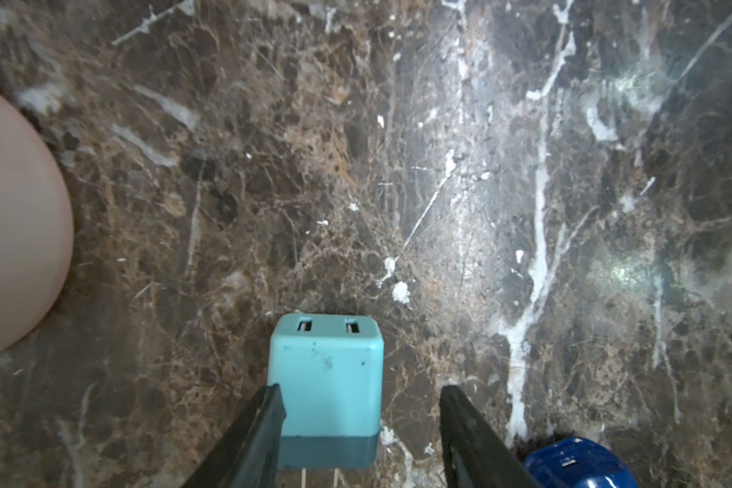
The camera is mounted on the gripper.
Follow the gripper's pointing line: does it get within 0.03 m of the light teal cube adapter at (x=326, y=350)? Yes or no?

yes

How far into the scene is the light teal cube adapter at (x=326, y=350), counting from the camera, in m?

0.099

